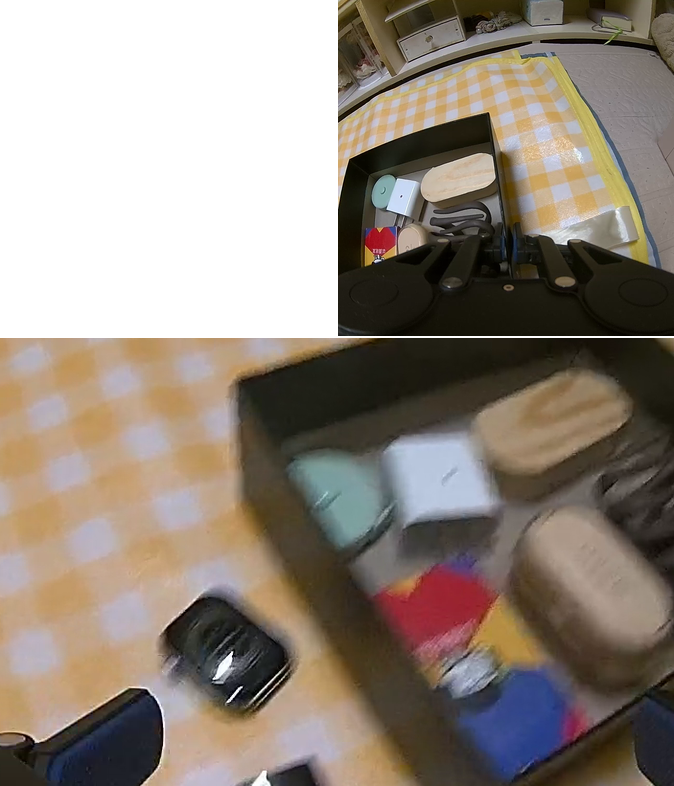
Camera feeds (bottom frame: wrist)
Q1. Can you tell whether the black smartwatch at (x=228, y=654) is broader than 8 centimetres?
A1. No.

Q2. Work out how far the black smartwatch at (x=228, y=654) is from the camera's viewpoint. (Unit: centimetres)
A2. 25.3 centimetres.

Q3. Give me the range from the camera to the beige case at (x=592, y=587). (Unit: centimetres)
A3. 26.1 centimetres.

